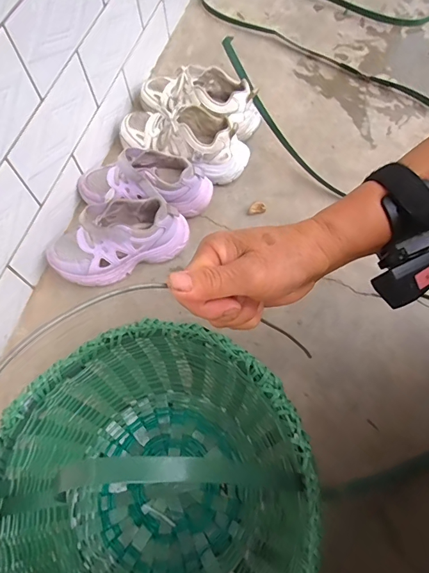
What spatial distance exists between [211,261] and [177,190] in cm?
37.7

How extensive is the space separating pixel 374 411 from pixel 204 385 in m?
0.242

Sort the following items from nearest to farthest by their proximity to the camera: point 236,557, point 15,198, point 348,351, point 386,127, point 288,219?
point 236,557, point 15,198, point 348,351, point 288,219, point 386,127

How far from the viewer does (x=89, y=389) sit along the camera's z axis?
495 millimetres

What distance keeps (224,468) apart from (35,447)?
0.275 metres

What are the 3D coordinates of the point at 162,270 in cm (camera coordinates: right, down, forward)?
(-8.3, -2.6, 64.8)

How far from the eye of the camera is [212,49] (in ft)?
2.800

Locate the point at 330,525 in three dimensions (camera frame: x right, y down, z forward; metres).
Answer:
(0.145, 0.298, 0.499)

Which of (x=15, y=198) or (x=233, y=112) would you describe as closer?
(x=15, y=198)

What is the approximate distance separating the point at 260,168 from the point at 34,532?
62.6 cm

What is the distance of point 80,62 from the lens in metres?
0.592

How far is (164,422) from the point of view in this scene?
534 mm

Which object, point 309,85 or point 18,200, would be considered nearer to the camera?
point 18,200

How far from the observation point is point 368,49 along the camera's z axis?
0.845m

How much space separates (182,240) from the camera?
0.636 meters

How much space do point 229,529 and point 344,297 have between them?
0.361m

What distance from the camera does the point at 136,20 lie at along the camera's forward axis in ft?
2.324

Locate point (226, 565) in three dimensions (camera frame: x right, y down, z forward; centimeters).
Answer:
(1.4, 31.7, 45.5)

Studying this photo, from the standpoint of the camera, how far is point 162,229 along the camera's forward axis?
59.9 centimetres

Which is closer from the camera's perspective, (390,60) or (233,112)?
(233,112)

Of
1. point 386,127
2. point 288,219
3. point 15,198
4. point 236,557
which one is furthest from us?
point 386,127

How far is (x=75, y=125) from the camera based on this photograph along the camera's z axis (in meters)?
0.622

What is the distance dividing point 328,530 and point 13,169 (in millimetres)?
606
